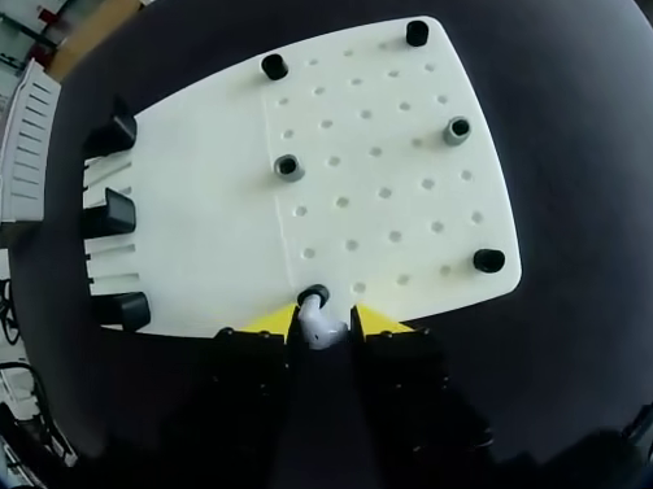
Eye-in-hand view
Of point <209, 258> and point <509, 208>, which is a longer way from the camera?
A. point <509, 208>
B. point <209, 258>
B. point <209, 258>
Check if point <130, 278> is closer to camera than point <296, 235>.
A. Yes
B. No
B. No
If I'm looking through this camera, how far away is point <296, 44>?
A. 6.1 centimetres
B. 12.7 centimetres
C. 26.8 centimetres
B. 12.7 centimetres
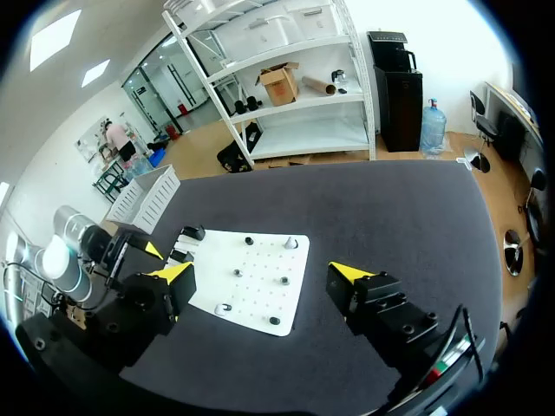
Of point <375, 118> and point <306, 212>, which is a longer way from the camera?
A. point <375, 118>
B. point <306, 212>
A. point <375, 118>
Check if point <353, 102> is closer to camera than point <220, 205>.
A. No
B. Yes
A. No
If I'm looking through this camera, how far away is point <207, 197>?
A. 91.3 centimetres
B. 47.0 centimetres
B. 47.0 centimetres
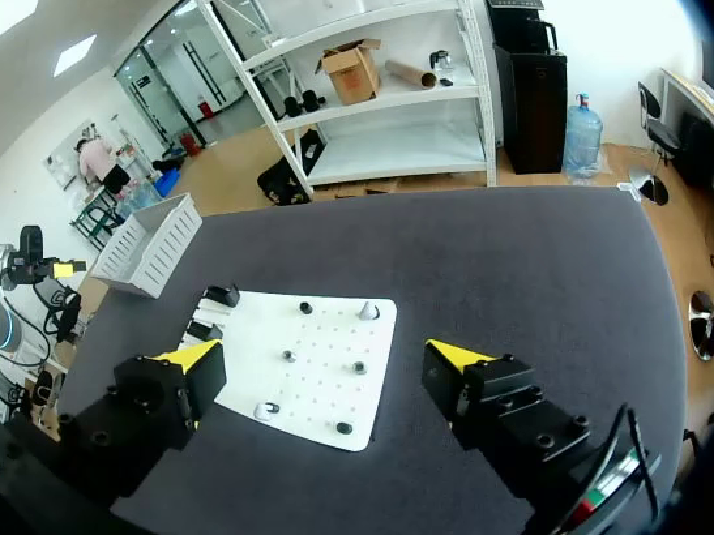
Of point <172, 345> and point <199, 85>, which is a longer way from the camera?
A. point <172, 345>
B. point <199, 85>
B. point <199, 85>
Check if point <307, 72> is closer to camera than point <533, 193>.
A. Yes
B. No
B. No
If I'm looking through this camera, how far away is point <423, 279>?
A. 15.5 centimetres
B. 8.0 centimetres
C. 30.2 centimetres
C. 30.2 centimetres
